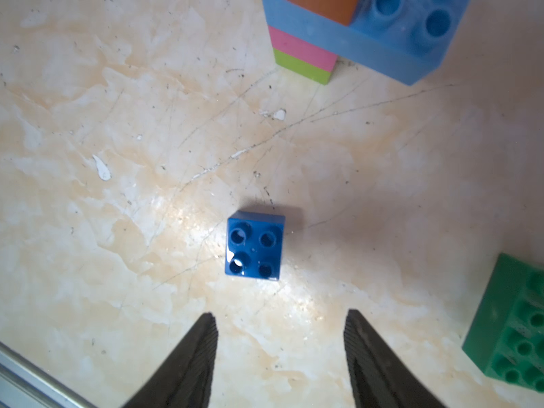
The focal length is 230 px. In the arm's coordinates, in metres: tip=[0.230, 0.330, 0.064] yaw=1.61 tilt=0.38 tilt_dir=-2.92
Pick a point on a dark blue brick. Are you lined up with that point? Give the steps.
Dark blue brick: pixel (256, 231)
Spot straight below the gripper: (284, 275)
Error right in the picture ≈ -0.015 m
Error up in the picture ≈ 0.032 m
Picture right, in the arm's axes = (cos(yaw), sin(yaw)) = (cos(1.61), sin(1.61)) = (-0.039, 0.999)
Picture up, in the arm's axes = (-sin(yaw), cos(yaw)) = (-0.999, -0.039)
Move = error right × picture right + error up × picture up = -0.015 × (-0.039, 0.999) + 0.032 × (-0.999, -0.039) = (-0.031, -0.016) m
Goal = tip + move = (0.230, 0.330) + (-0.031, -0.016) = (0.199, 0.314) m
Length of the move = √((-0.031)² + (-0.016)²) = 0.035 m
Lined up (within 0.02 m)? 0.035 ≥ 0.02, so no
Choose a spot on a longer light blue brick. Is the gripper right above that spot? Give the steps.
Longer light blue brick: pixel (398, 34)
Spot straight below the gripper: (284, 275)
Error right in the picture ≈ 0.038 m
Error up in the picture ≈ 0.102 m
Picture right, in the arm's axes = (cos(yaw), sin(yaw)) = (cos(1.61), sin(1.61)) = (-0.039, 0.999)
Picture up, in the arm's axes = (-sin(yaw), cos(yaw)) = (-0.999, -0.039)
Move = error right × picture right + error up × picture up = 0.038 × (-0.039, 0.999) + 0.102 × (-0.999, -0.039) = (-0.103, 0.034) m
Goal = tip + move = (0.230, 0.330) + (-0.103, 0.034) = (0.127, 0.364) m
Length of the move = √((-0.103)² + 0.034²) = 0.108 m
Lined up (within 0.02 m)? 0.108 ≥ 0.02, so no
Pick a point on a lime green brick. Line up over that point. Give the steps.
Lime green brick: pixel (287, 61)
Spot straight below the gripper: (284, 275)
Error right in the picture ≈ 0.002 m
Error up in the picture ≈ 0.116 m
Picture right, in the arm's axes = (cos(yaw), sin(yaw)) = (cos(1.61), sin(1.61)) = (-0.039, 0.999)
Picture up, in the arm's axes = (-sin(yaw), cos(yaw)) = (-0.999, -0.039)
Move = error right × picture right + error up × picture up = 0.002 × (-0.039, 0.999) + 0.116 × (-0.999, -0.039) = (-0.116, -0.003) m
Goal = tip + move = (0.230, 0.330) + (-0.116, -0.003) = (0.114, 0.327) m
Length of the move = √((-0.116)² + (-0.003)²) = 0.116 m
Lined up before moving (within 0.02 m)? 0.116 ≥ 0.02, so no
